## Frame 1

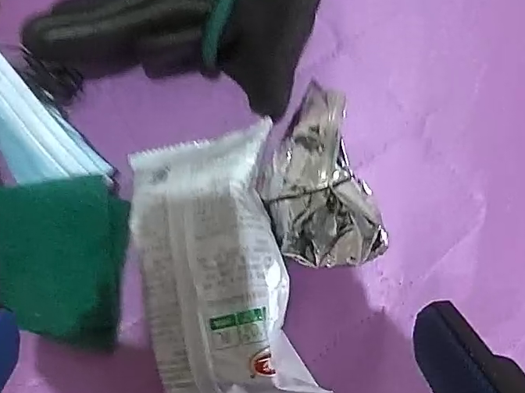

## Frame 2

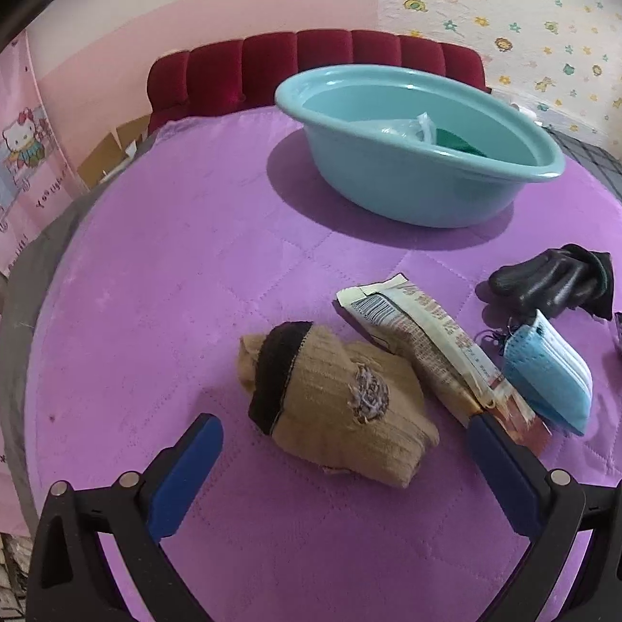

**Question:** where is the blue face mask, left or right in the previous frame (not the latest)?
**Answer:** left

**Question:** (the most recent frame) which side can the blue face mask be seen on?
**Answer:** right

